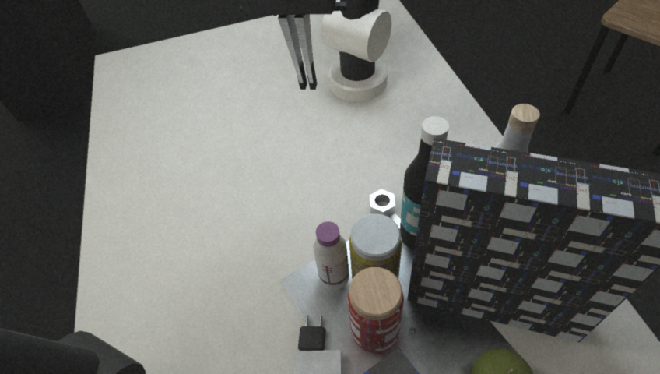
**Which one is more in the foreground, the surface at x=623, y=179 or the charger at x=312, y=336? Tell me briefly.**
Looks like the surface at x=623, y=179.

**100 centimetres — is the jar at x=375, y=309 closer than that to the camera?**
Yes.

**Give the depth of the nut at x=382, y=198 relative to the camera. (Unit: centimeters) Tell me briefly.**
72.4 centimetres.

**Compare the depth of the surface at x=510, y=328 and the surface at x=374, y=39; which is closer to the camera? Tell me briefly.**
Should be the surface at x=510, y=328.

